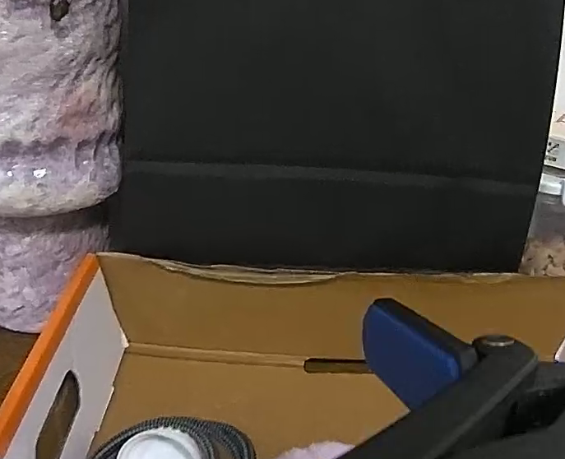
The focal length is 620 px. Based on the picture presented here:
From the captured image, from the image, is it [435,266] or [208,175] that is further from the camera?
[435,266]

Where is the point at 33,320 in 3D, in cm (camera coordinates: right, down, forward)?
(-16.2, 6.3, 38.0)

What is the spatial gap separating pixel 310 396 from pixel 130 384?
108 millimetres

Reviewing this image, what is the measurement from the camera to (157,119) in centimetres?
33.7

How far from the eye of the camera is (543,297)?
0.376 m

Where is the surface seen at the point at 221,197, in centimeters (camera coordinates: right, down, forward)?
(-3.5, -1.9, 35.5)

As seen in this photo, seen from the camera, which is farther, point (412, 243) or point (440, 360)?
point (412, 243)

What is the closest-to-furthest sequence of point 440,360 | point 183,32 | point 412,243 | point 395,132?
point 440,360 → point 183,32 → point 395,132 → point 412,243

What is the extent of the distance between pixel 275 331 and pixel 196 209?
0.091 metres

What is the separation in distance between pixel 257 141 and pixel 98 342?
0.145m

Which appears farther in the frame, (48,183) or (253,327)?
(253,327)

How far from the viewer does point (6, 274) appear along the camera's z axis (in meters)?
0.366

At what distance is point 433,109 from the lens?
0.342 m

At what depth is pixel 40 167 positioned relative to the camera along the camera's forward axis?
328mm

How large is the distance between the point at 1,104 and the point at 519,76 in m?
0.296

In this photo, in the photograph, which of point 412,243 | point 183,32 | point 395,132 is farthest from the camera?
point 412,243

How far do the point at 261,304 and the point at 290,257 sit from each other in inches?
1.33

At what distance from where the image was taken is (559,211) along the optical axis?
405 millimetres

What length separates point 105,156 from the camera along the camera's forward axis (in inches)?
14.00

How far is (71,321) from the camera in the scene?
0.974 feet

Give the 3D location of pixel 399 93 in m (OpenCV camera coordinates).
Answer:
(0.067, -0.075, 0.338)

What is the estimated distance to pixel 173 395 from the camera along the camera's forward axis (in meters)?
0.351

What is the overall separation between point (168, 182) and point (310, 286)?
4.11 inches
